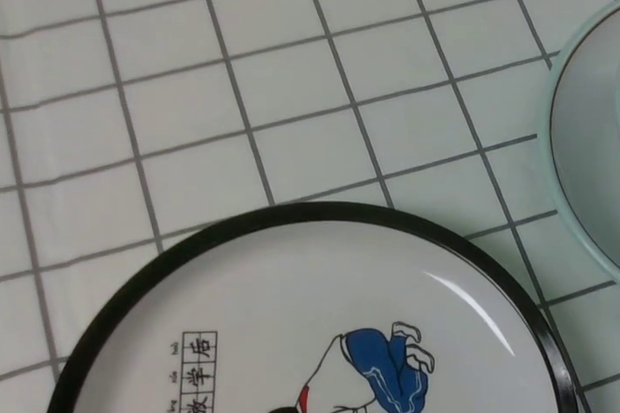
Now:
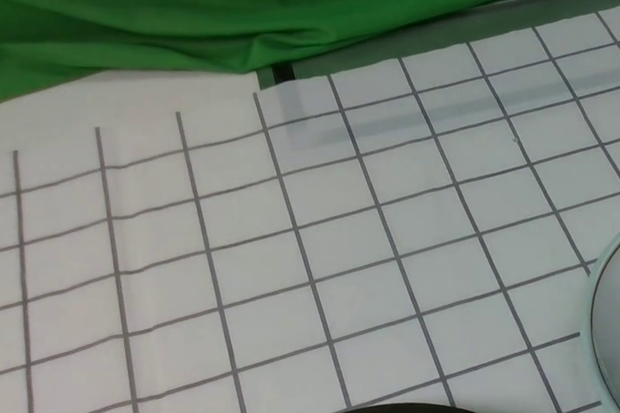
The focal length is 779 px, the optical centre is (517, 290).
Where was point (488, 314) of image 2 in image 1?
[433, 108]
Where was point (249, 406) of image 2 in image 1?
[155, 198]
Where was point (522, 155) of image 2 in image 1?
out of view
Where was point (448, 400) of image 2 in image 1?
[386, 201]
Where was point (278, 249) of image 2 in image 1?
[185, 18]
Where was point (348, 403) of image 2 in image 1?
[270, 200]
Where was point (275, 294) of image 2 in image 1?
[183, 71]
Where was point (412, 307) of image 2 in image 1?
[345, 95]
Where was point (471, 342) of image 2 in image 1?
[414, 139]
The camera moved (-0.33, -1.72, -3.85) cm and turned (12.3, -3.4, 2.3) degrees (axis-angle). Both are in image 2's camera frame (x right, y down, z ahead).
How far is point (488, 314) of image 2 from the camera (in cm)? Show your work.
Same point in image 1: (433, 108)
Lens distortion: small
With the camera's turn undone = (433, 108) rotated by (-12.3, 3.4, -2.3) degrees = (478, 281)
Shift in y = 281 - 314 = -33 px
Pixels from centre = 281 - 290 = -9 px
Depth = (focal length * move down - pixels from centre * move ahead) / shift = (779 * (-1.72) - (-9) * (-3.85)) / (-33) = (-1339.88 - 34.65) / (-33) = -1374.53 / (-33) = 41.7 cm
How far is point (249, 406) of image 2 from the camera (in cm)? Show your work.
Same point in image 1: (155, 198)
Lens distortion: small
With the camera's turn undone = (155, 198) rotated by (-12.3, 3.4, -2.3) degrees = (210, 379)
Shift in x = 210 - 249 = -39 px
Pixels from centre = 210 - 517 = -307 px
Depth = (focal length * move right - pixels from centre * move ahead) / shift = (779 * (-0.33) - (-307) * (-3.85)) / (-39) = (-257.07 - 1181.95) / (-39) = -1439.02 / (-39) = 36.9 cm
